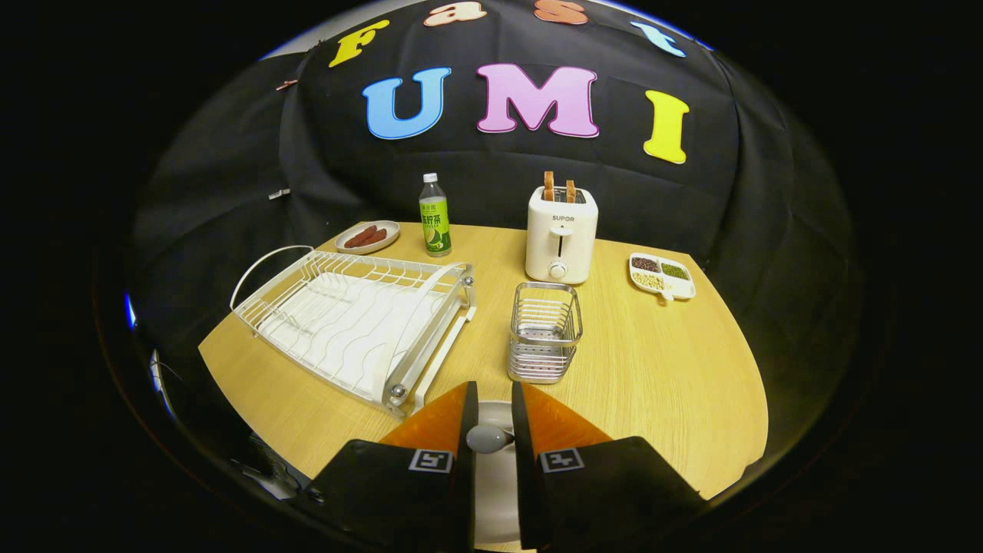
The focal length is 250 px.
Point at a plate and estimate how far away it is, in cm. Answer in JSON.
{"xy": [390, 225], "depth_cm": 68.4}
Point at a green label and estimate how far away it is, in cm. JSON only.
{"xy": [435, 221], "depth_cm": 50.1}
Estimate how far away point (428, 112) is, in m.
0.56
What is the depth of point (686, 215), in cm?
64.4
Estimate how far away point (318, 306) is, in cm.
39.3
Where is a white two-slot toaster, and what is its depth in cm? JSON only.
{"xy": [561, 227], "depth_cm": 38.8}
